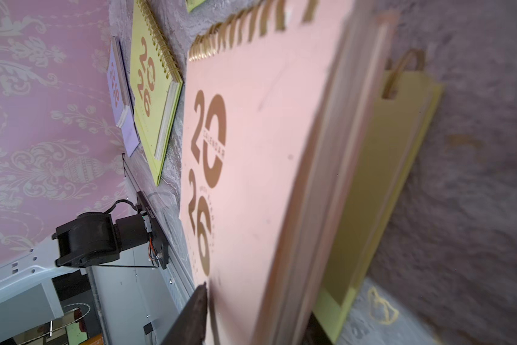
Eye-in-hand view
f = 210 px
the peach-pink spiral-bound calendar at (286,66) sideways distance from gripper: Right: 1.0 cm
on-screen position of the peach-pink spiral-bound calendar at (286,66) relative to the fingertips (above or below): Above
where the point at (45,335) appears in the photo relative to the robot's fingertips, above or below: Below
